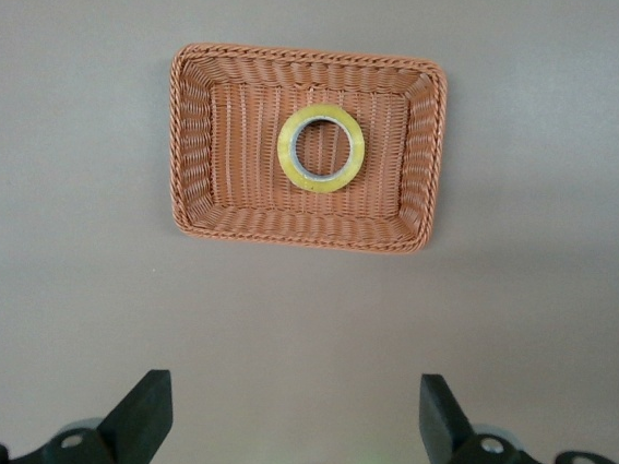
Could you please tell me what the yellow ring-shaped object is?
It is a roll of tape.
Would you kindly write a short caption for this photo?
Tape roll in a woven basket
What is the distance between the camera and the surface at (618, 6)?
0.537 m
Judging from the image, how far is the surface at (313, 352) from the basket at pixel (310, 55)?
0.429 m
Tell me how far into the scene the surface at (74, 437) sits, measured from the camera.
0.108 m
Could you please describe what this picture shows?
A yellow roll of tape sits inside a rectangular brown woven basket on a plain grey surface, with two black gripper fingers visible at the bottom of the view.
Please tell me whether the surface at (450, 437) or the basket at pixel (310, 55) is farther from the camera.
The basket at pixel (310, 55)
